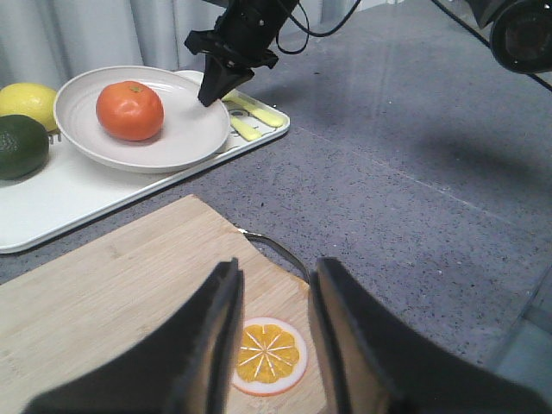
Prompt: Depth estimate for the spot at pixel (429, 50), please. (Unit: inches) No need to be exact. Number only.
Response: 33

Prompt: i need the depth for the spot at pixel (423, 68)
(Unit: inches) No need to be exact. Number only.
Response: 30

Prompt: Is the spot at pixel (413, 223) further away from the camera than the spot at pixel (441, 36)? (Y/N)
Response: N

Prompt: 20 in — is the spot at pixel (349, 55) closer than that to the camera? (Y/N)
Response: N

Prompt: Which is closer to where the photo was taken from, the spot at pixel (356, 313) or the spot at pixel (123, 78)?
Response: spot at pixel (356, 313)

